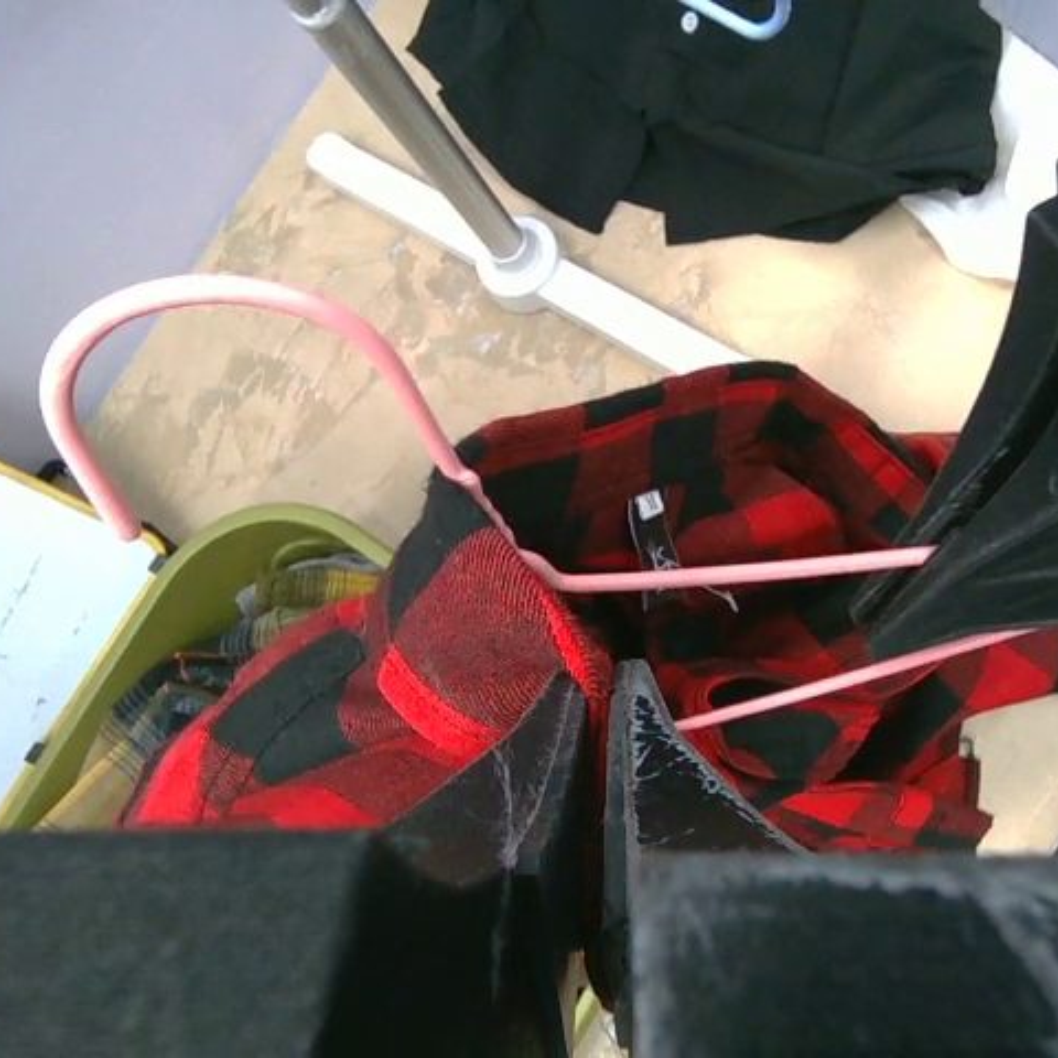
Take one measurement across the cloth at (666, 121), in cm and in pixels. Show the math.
True span ≈ 34.3 cm
Endpoints: (457, 121), (990, 121)
Apparent span = 990 - 457 = 533 px
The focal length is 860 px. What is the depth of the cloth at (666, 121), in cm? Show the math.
Distance from the camera = focal length * true span / apparent span = 860 * 34.3 / 533 = 55.3 cm
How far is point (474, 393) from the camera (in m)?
0.577
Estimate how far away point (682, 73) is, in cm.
54.2
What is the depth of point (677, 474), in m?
0.262
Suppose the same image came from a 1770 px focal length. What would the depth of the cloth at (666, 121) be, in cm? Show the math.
Distance from the camera = focal length * true span / apparent span = 1770 * 34.3 / 533 = 113.9 cm
